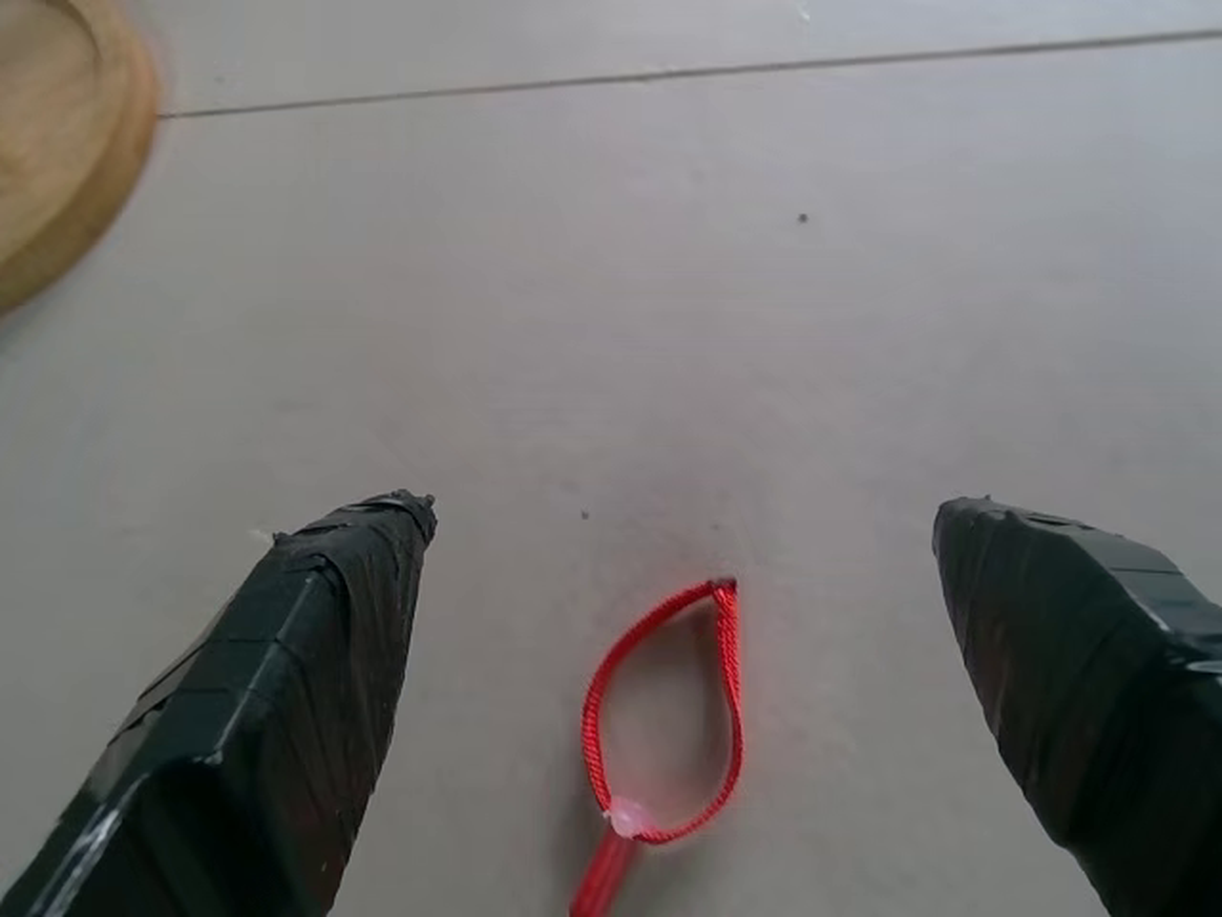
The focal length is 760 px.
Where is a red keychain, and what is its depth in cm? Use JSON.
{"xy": [631, 830], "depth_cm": 13.3}
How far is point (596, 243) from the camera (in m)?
0.20
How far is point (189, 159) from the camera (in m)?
0.23
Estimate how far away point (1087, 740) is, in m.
0.07
